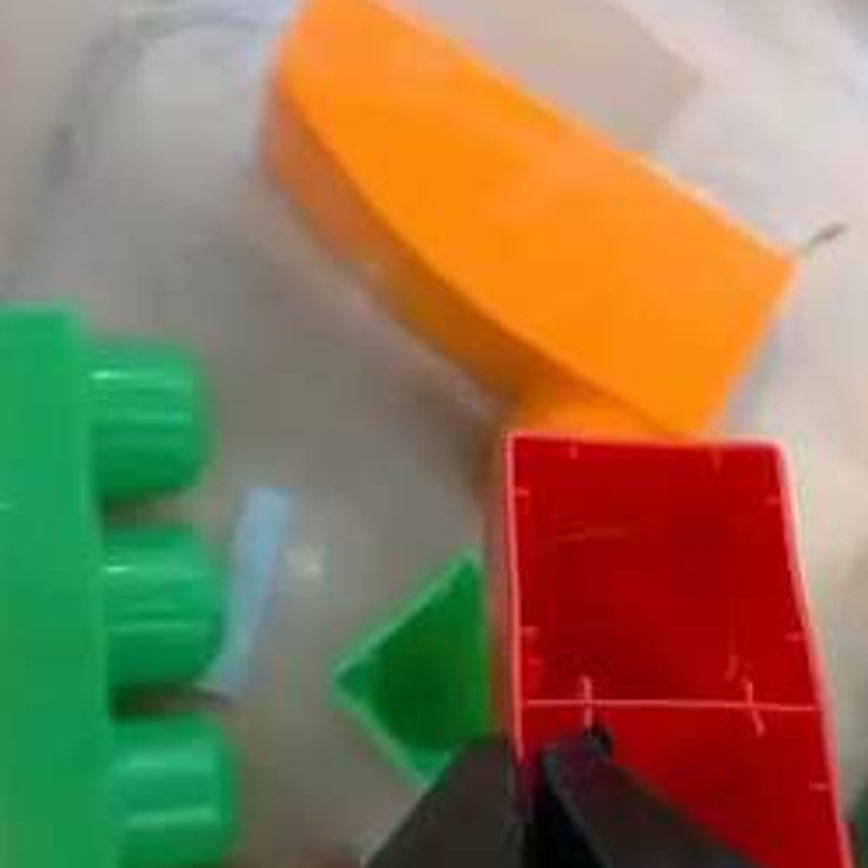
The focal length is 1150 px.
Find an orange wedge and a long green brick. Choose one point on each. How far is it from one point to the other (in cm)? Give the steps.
Orange wedge: pixel (516, 201), depth ≈ 19.7 cm
Long green brick: pixel (78, 666), depth ≈ 18.1 cm
Offset across the image ≈ 10.6 cm
Depth offset = 19.7 - 18.1 = 1.6 cm
Total distance = √(offset across the image² + depth offset²) = √(10.6² + 1.6²) = 10.7 cm
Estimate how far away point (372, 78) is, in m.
0.193
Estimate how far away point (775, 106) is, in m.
0.243
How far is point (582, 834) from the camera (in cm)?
8.4
